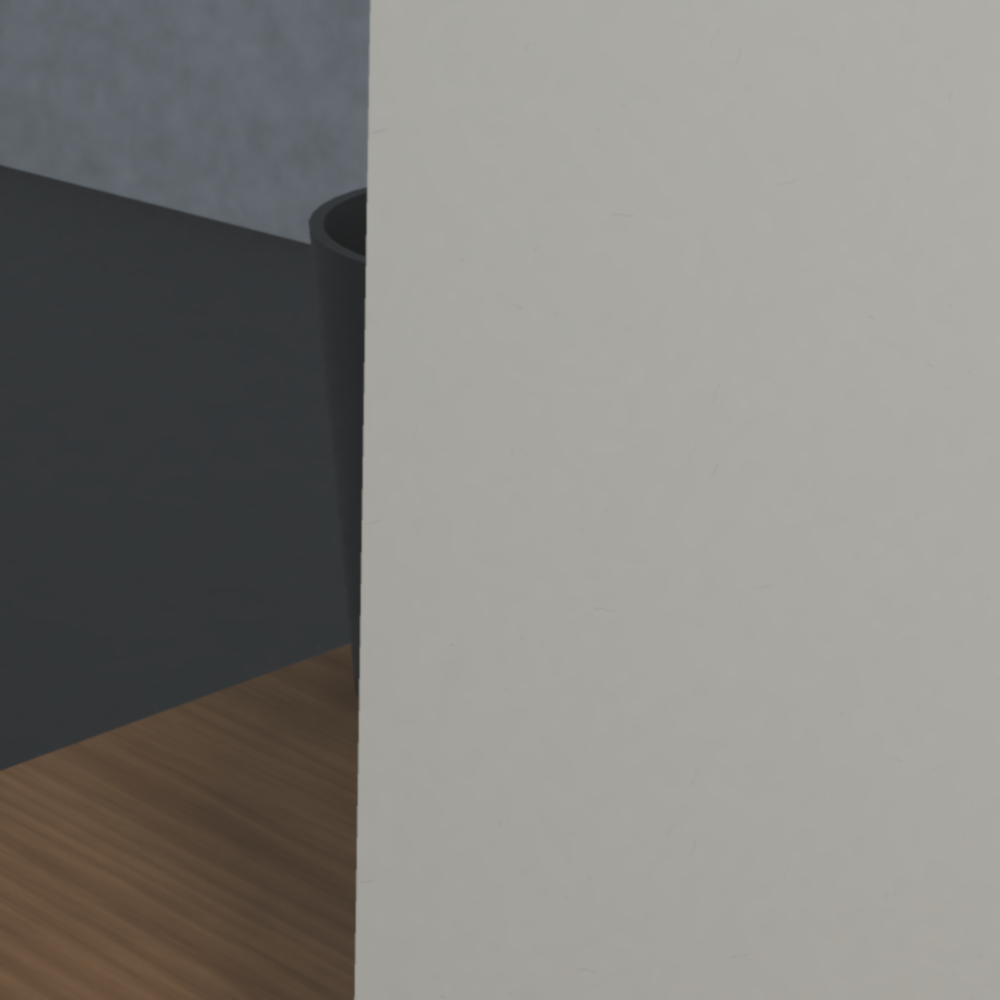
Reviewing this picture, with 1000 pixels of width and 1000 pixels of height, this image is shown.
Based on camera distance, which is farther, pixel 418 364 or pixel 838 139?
pixel 418 364

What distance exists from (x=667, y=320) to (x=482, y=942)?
0.330 ft

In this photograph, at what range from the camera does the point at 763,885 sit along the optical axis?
469 mm

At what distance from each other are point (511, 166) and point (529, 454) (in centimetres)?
4.0

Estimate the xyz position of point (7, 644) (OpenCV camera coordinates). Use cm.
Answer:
(-44.6, 13.1, 306.3)

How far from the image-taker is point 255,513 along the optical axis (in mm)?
3378

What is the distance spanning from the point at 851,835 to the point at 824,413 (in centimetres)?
6.1

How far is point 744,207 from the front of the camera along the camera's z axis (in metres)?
0.436

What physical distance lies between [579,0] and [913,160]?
48 millimetres

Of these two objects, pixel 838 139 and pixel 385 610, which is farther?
pixel 385 610

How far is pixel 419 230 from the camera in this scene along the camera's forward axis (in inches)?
17.84

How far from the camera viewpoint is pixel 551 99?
44.0 centimetres

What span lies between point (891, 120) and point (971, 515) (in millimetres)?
53

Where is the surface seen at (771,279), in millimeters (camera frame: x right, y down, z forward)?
(35, -29, 438)

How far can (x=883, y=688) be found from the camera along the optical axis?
1.484ft

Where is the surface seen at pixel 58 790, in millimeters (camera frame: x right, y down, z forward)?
(-90, 59, 690)

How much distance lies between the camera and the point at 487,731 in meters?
0.476

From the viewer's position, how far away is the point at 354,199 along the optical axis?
2.365 feet

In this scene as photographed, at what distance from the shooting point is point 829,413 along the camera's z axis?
0.442m

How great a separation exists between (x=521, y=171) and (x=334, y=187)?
375.2cm

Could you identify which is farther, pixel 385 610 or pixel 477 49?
pixel 385 610
